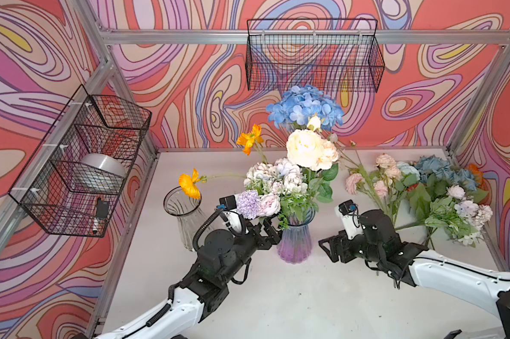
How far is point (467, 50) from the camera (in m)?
0.99
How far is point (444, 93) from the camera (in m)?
1.12
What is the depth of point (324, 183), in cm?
75.2
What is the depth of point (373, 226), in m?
0.68
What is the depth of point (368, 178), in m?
1.12
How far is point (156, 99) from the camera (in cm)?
110.0
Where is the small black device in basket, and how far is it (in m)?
(103, 206), 0.746 m
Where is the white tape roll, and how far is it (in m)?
(102, 162), 0.756 m
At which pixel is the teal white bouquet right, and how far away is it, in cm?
(445, 197), 98.0 cm
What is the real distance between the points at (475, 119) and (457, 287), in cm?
82.7
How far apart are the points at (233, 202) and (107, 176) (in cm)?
30.5
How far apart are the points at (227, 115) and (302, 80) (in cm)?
30.7
